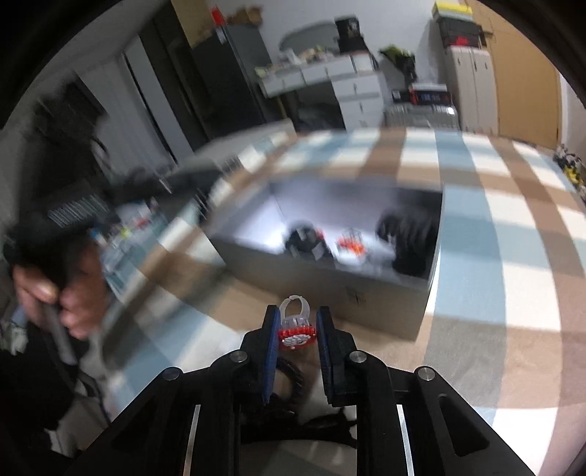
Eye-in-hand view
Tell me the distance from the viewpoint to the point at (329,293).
About 143 mm.
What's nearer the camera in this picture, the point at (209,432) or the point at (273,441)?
The point at (209,432).
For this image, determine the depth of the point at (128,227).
About 842 mm.
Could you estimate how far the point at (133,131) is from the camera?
About 2200 mm.
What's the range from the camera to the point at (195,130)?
About 2215 mm.
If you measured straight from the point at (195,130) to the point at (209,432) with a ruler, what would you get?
About 2921 mm.
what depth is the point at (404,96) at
About 1035 mm.
